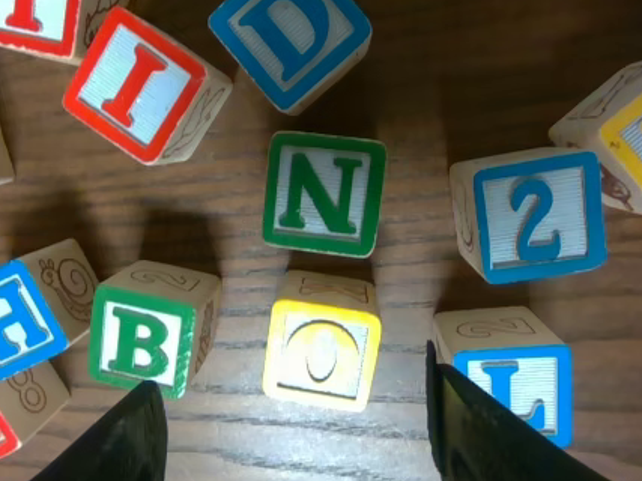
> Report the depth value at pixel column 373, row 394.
167mm
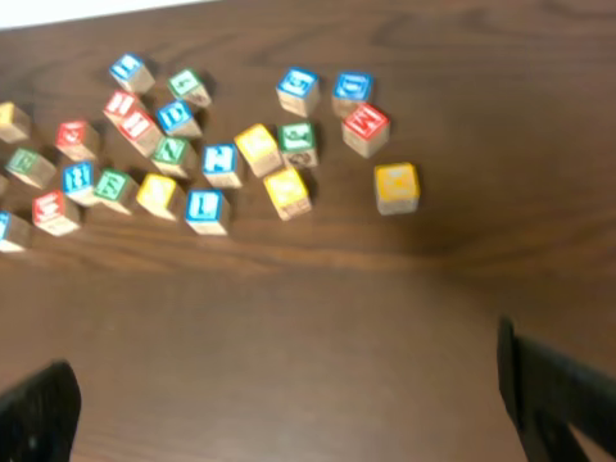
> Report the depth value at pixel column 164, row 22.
506mm
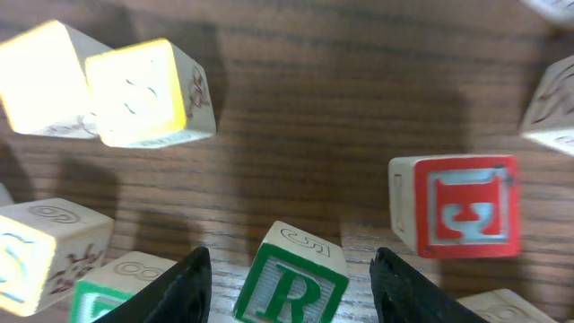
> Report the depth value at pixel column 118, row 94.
95mm
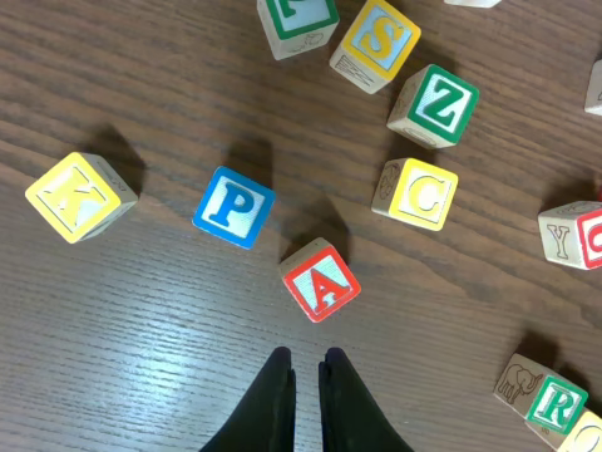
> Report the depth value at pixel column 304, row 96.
219mm
